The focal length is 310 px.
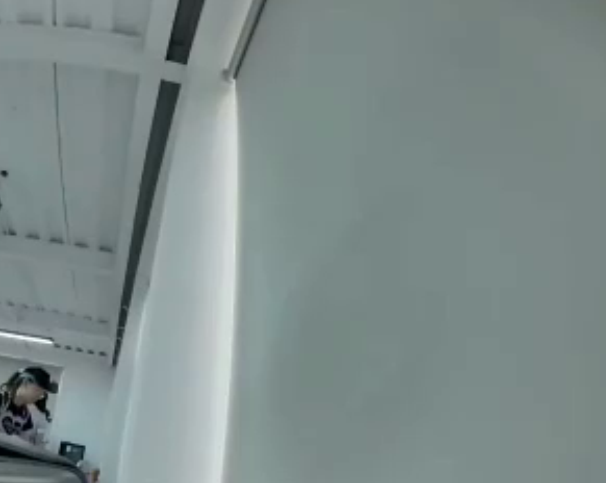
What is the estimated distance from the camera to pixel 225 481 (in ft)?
1.457

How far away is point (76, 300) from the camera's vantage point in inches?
117.36

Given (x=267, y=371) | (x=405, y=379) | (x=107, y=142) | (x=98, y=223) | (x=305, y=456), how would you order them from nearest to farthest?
(x=405, y=379) → (x=305, y=456) → (x=267, y=371) → (x=107, y=142) → (x=98, y=223)

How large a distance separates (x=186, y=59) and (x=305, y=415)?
1524mm

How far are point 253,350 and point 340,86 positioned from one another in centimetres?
44.1

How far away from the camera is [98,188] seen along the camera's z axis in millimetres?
1905

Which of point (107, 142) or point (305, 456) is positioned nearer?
point (305, 456)

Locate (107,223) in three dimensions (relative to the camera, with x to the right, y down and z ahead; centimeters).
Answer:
(-147.8, -20.8, 217.6)

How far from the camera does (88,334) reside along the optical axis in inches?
131.44

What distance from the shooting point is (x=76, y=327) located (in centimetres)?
327.1

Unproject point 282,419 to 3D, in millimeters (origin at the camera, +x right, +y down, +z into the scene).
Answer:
(-14, 233, 388)

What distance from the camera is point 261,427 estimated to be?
42.2 cm

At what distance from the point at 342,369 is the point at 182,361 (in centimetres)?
36.2

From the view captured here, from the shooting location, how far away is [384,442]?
0.250m

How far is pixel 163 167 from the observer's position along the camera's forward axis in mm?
1670

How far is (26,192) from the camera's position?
1738 mm

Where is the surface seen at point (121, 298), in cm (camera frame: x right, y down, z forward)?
(-175.4, 51.7, 273.6)

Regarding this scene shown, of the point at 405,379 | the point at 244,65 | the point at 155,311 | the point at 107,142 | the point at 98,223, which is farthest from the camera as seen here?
the point at 98,223

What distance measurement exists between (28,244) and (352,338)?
294.2 cm

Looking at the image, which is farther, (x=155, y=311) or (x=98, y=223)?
(x=98, y=223)

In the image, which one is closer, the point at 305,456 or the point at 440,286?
the point at 440,286

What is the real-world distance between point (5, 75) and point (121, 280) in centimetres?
186.3

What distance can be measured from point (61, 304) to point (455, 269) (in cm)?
412.3
